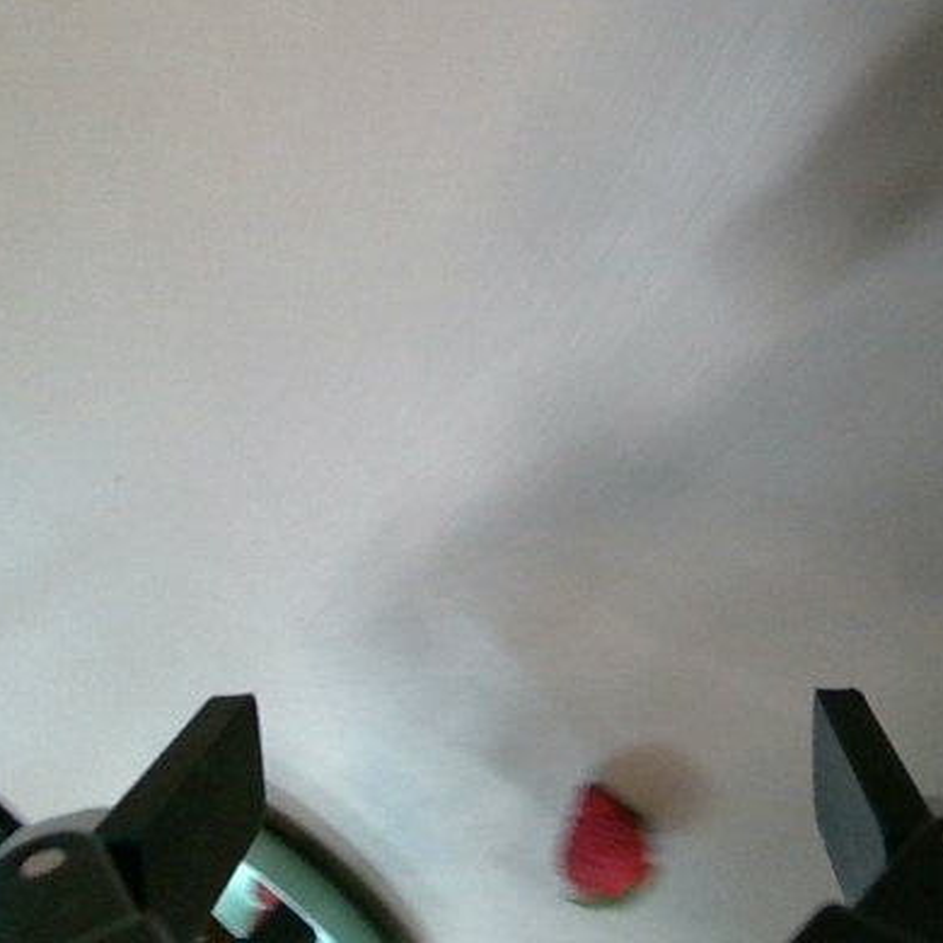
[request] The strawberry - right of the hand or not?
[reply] yes
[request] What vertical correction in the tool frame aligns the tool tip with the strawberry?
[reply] down: 12.2 cm
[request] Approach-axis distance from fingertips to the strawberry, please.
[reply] 13.5 cm
